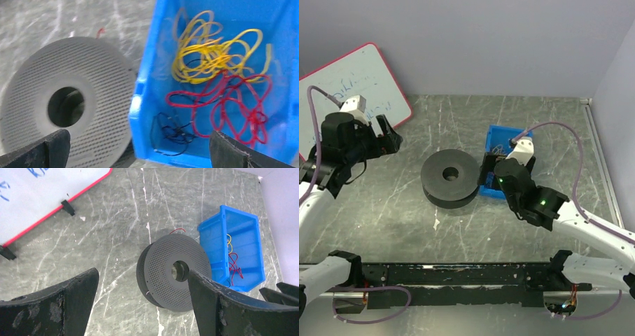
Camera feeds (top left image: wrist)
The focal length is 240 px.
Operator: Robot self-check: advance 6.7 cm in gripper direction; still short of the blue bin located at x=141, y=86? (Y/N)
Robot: Y.
